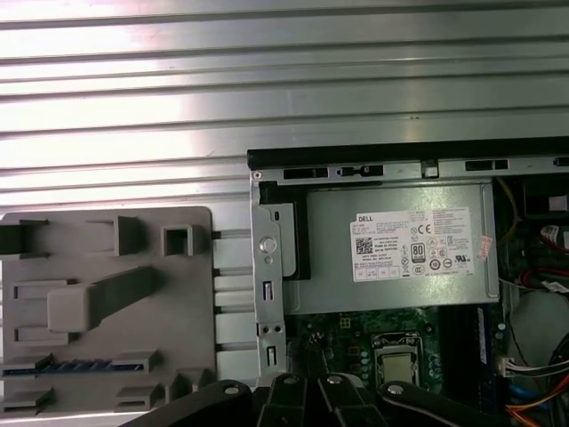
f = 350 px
Distance of the point at column 293, row 121 from the lens?
(a) 26.0 inches (b) 15.0 inches
(b)
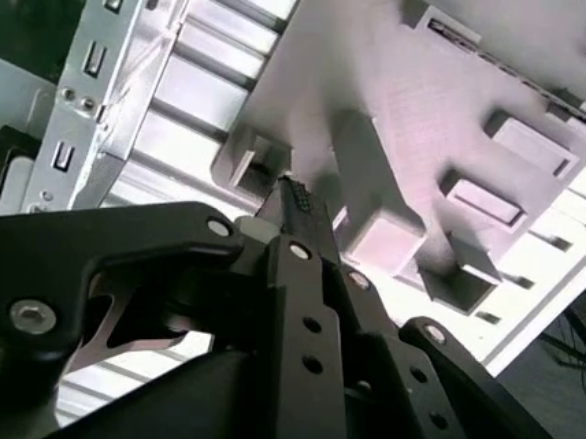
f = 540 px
Distance of the point at column 557, row 81 from the lens?
(a) 20.9 inches (b) 13.6 inches
(b)
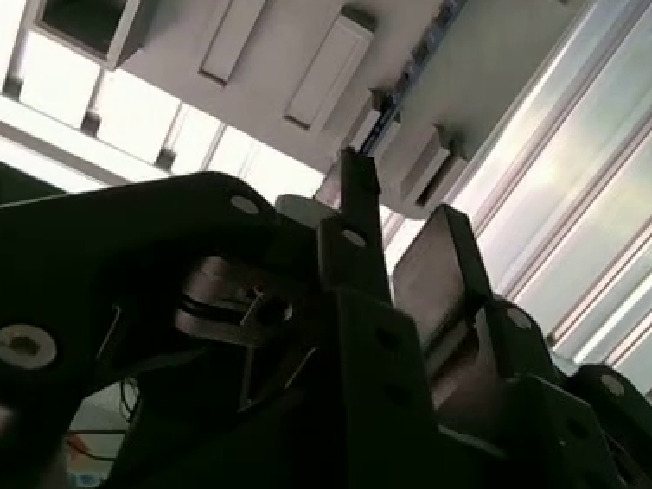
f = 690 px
Distance of the point at column 531, row 64 from the lens?
(a) 7.3 inches (b) 12.2 inches
(b)
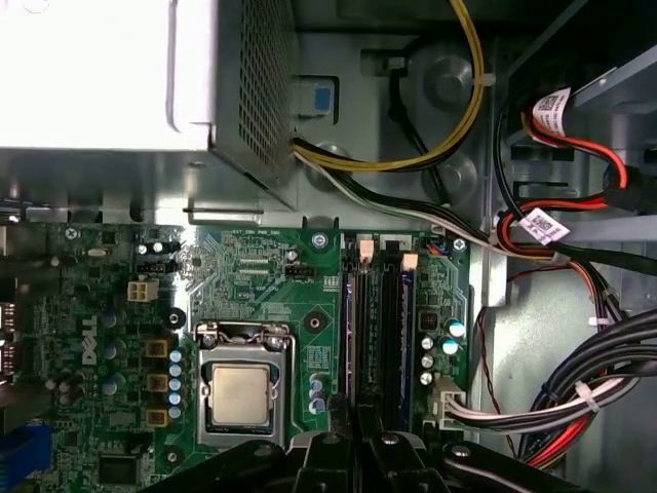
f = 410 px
Distance of the point at column 58, row 299 from the lens?
(a) 8.5 inches (b) 4.2 inches
(a)
